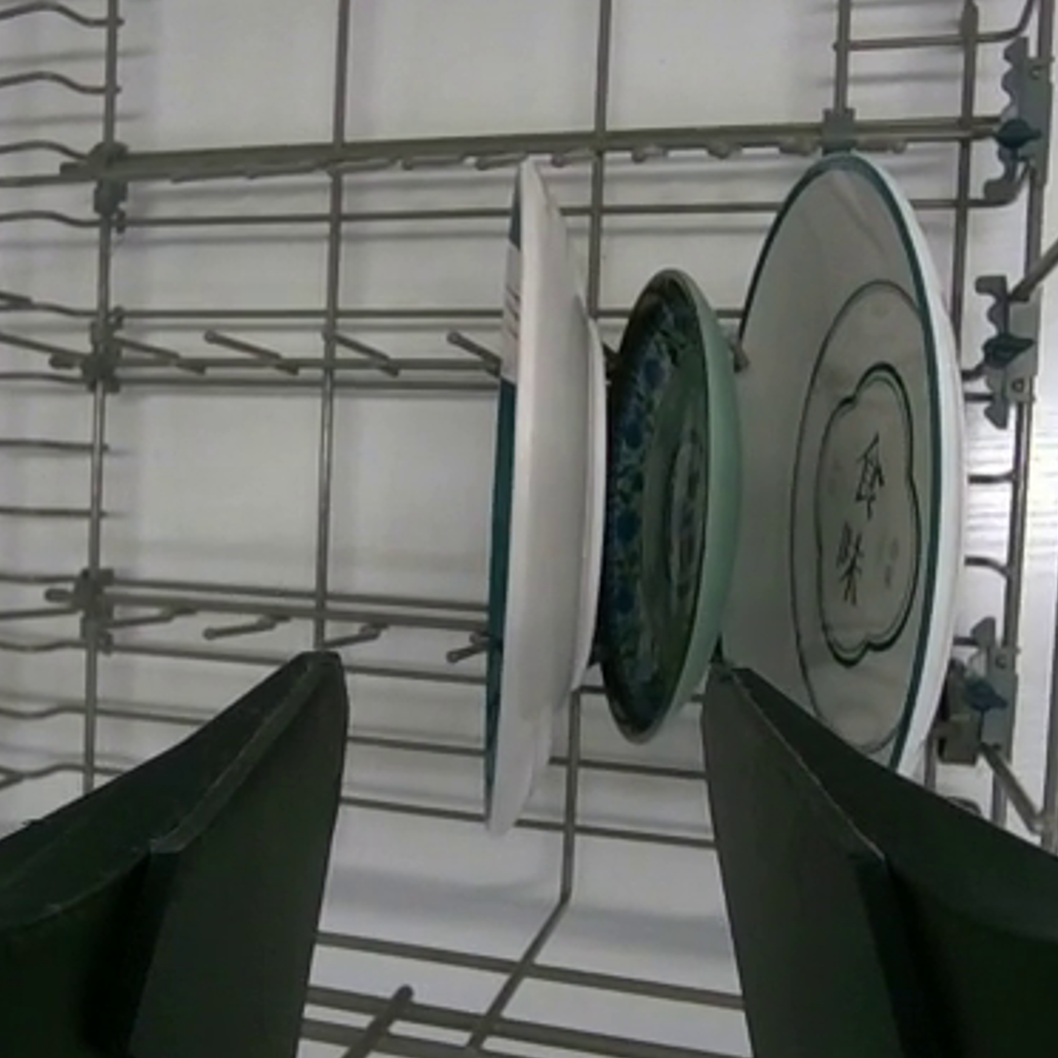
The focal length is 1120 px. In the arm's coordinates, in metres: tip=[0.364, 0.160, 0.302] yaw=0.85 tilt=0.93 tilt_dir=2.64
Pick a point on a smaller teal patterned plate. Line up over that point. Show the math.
Smaller teal patterned plate: pixel (664, 499)
Spot straight below the gripper: (694, 628)
Gap right in the image ≈ -0.022 m
Gap up in the image ≈ 0.042 m
Image right, in the arm's axes = (cos(yaw), sin(yaw)) = (cos(0.85), sin(0.85)) = (0.660, 0.751)
Image up, in the arm's axes = (-sin(yaw), cos(yaw)) = (-0.751, 0.660)
Move = gap right × image right + gap up × image up = -0.022 × (0.660, 0.751) + 0.042 × (-0.751, 0.660) = (-0.046, 0.011) m
Goal = tip + move = (0.364, 0.160) + (-0.046, 0.011) = (0.318, 0.171) m
Length of the move = √((-0.046)² + 0.011²) = 0.047 m
Lined up before moving (within 0.02 m)? 0.047 ≥ 0.02, so no
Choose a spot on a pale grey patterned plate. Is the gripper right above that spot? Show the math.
Pale grey patterned plate: pixel (854, 470)
Spot straight below the gripper: (694, 628)
Gap right in the image ≈ 0.044 m
Gap up in the image ≈ 0.044 m
Image right, in the arm's axes = (cos(yaw), sin(yaw)) = (cos(0.85), sin(0.85)) = (0.660, 0.751)
Image up, in the arm's axes = (-sin(yaw), cos(yaw)) = (-0.751, 0.660)
Move = gap right × image right + gap up × image up = 0.044 × (0.660, 0.751) + 0.044 × (-0.751, 0.660) = (-0.004, 0.062) m
Goal = tip + move = (0.364, 0.160) + (-0.004, 0.062) = (0.360, 0.222) m
Length of the move = √((-0.004)² + 0.062²) = 0.062 m
Lined up (within 0.02 m)? 0.062 ≥ 0.02, so no
